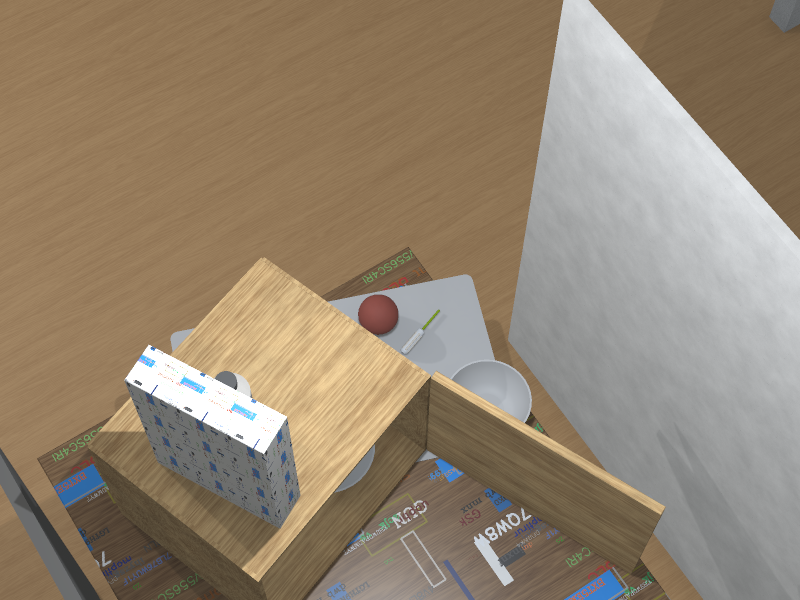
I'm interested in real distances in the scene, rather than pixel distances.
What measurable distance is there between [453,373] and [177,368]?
0.722 m

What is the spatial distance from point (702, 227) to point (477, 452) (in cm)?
47.3

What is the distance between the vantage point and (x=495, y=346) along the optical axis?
10.560 ft

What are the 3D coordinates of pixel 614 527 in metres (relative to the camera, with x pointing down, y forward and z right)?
(0.330, 2.136, 0.312)

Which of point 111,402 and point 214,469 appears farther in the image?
point 111,402

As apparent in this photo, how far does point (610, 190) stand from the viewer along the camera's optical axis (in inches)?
93.04

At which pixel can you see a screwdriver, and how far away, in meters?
(416, 336), 2.420 meters

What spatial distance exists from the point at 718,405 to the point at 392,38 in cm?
152.3

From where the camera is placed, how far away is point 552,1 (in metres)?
3.642

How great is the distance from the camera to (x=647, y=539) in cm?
209.8

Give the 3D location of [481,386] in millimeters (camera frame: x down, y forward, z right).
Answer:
(140, 2388, 132)

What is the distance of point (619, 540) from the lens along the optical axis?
216.6 centimetres

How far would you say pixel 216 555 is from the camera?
6.596 feet

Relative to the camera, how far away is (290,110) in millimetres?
3494

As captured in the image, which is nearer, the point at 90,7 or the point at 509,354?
the point at 509,354

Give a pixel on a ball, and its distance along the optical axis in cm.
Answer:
(378, 314), 238.3 cm

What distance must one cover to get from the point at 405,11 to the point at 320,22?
8.33 inches

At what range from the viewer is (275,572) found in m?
2.249

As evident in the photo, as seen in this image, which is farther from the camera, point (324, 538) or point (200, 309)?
point (200, 309)
